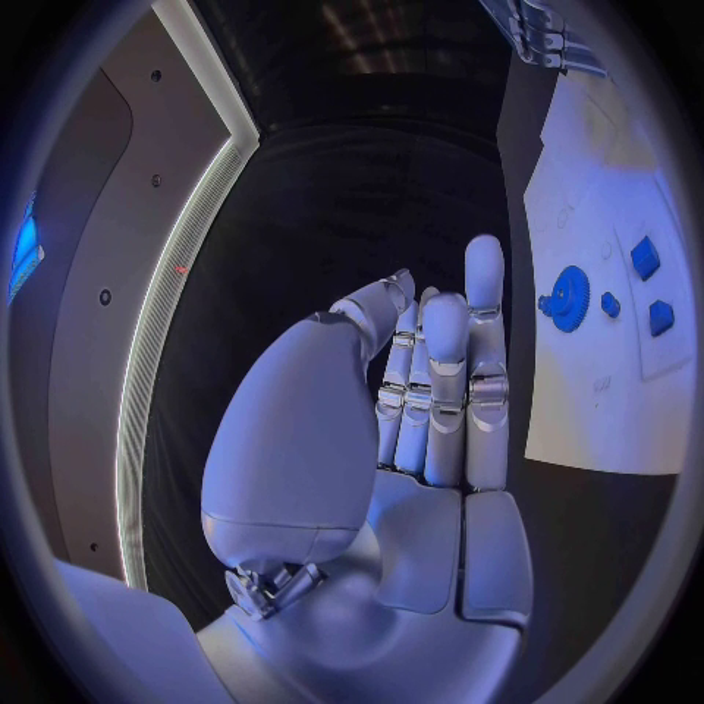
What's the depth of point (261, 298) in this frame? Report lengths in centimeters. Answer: 78.2 cm
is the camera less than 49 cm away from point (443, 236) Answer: no
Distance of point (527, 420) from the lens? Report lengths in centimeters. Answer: 20.8 cm
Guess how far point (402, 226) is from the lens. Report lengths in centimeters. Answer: 66.8 cm
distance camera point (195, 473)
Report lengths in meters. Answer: 0.717 m
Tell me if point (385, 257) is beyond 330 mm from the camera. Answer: yes
